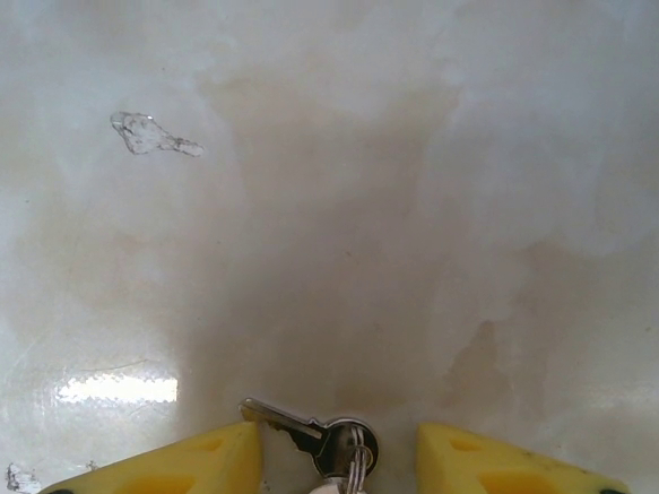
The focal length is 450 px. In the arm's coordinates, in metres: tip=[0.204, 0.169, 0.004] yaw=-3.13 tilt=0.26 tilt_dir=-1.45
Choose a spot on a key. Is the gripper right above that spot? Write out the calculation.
Key: at (298, 426)
Spot straight below the gripper: (337, 444)
Gap right in the image ≈ -0.008 m
Gap up in the image ≈ 0.005 m
Image right, in the arm's axes = (cos(yaw), sin(yaw)) = (cos(-3.13), sin(-3.13)) = (-1.000, -0.012)
Image up, in the arm's axes = (-sin(yaw), cos(yaw)) = (0.012, -1.000)
Move = gap right × image right + gap up × image up = -0.008 × (-1.000, -0.012) + 0.005 × (0.012, -1.000) = (0.008, -0.005) m
Target = tip + move = (0.204, 0.169) + (0.008, -0.005) = (0.212, 0.164) m
Distance to move = √(0.008² + (-0.005)²) = 0.009 m
Lined up (within 0.02 m)? 0.009 < 0.02, so yes
